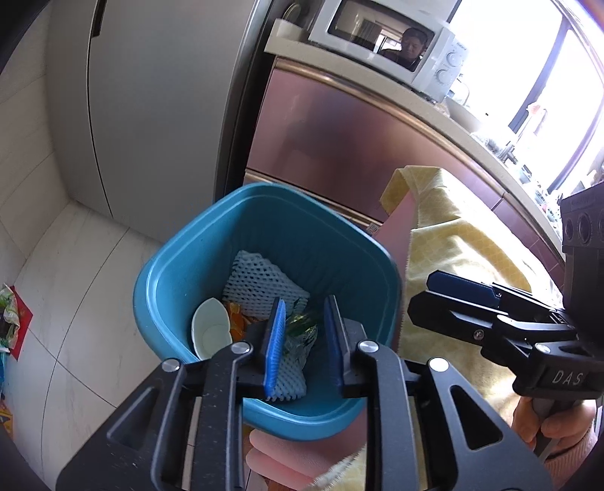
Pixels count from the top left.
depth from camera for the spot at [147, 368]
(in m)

0.573

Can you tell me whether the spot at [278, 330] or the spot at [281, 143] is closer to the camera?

spot at [278, 330]

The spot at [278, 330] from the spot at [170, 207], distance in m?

0.704

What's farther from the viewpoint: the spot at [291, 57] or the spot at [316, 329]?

spot at [291, 57]

